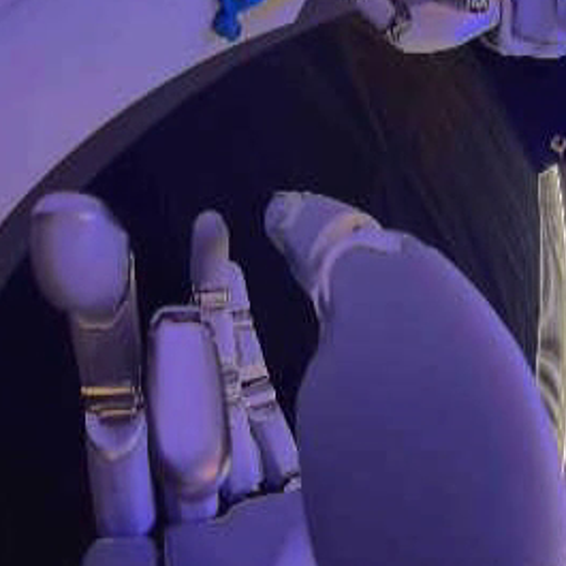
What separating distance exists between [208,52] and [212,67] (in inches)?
2.07

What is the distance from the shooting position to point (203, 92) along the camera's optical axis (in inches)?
11.06

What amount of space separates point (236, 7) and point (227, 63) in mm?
109

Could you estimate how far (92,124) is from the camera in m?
0.176

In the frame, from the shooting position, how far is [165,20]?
0.164 metres

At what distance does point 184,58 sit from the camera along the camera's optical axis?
0.711 feet

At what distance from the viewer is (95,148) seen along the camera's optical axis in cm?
20.0

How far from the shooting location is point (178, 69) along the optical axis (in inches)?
8.68

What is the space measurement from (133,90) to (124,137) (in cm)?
4.9

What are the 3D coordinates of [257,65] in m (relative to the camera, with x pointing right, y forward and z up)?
(-0.035, 0.325, 0.217)

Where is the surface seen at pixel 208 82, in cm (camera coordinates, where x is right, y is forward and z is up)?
(-8.3, 28.4, 17.4)

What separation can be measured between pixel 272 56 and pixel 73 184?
0.268m

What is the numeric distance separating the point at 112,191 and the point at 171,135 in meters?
0.072

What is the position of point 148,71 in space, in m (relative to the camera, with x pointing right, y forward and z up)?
(-0.104, 0.191, 0.131)

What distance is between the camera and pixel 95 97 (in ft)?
0.522

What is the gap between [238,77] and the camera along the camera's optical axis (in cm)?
30.8

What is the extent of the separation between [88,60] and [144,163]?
11.4 cm

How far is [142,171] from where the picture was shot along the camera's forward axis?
0.799ft
